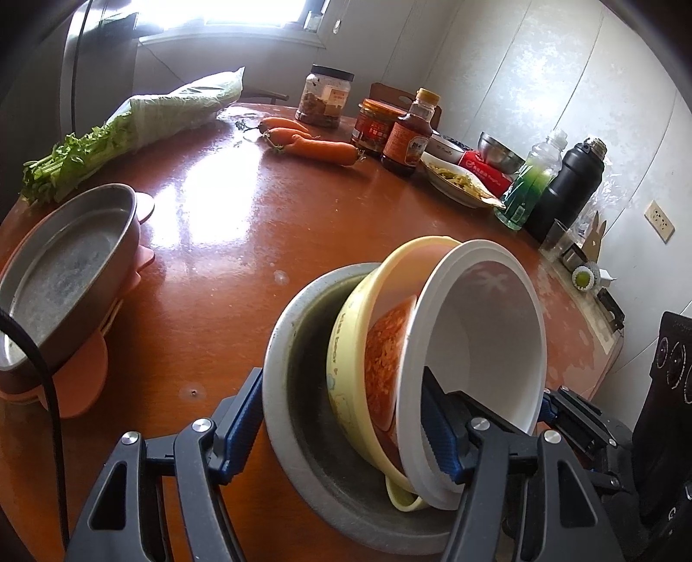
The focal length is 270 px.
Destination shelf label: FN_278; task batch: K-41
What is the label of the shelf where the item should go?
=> The item should go to the shelf labelled FN_278.
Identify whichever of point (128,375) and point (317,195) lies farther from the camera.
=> Point (317,195)
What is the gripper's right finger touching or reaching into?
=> a white bowl
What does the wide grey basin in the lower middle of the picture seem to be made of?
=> It seems to be made of metal.
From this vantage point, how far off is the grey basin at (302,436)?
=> Approximately 8.3 centimeters
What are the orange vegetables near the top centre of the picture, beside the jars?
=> carrots
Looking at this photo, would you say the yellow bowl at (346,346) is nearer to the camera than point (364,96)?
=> Yes
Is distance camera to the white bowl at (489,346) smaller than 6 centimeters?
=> No
